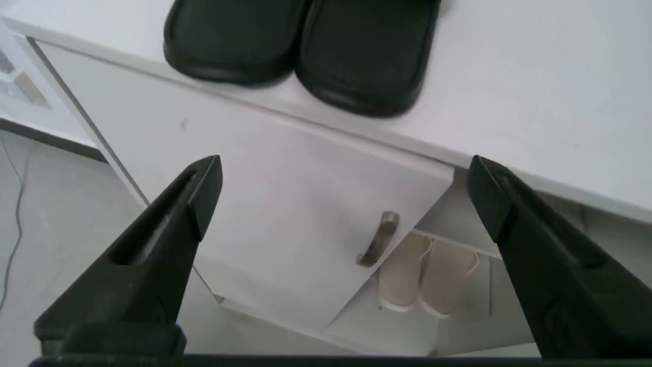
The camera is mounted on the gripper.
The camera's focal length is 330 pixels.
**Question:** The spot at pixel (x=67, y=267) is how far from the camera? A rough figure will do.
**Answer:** Approximately 0.80 metres.

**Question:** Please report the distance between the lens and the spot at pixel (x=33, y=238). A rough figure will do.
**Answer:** Estimated at 0.83 metres.

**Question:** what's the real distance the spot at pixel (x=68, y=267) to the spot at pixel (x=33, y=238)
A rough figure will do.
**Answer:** They're about 0.13 metres apart.

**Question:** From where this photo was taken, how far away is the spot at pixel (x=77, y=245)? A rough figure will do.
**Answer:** About 0.83 metres.

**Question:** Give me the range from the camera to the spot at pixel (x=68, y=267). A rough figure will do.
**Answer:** Its depth is about 0.80 metres.

